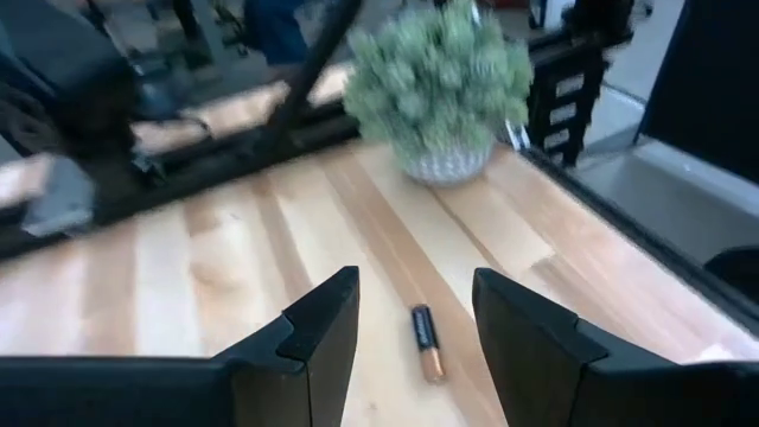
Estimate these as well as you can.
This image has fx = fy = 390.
Operator: How far ahead of the fingertips, in the direction they point, is the battery @ (x=425, y=342)? Tell me briefly.
Robot: 105 mm or so.
Operator: Along the gripper's own up/down axis, how far is the battery @ (x=425, y=342) from the gripper's pointing line? Tell me briefly.
Robot: Just 101 mm down.
Operator: Camera view: the battery @ (x=425, y=342) left or right of the gripper? Tell me briefly.
Robot: I'd say right.
